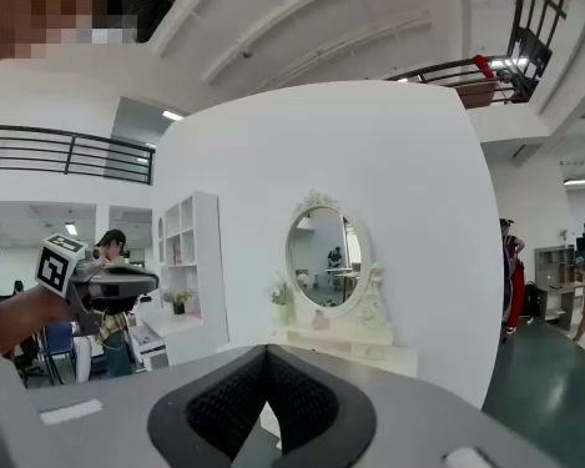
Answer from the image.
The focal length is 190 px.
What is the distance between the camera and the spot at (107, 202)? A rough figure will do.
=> 2.33 m
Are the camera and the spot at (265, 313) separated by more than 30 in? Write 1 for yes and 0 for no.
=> 1
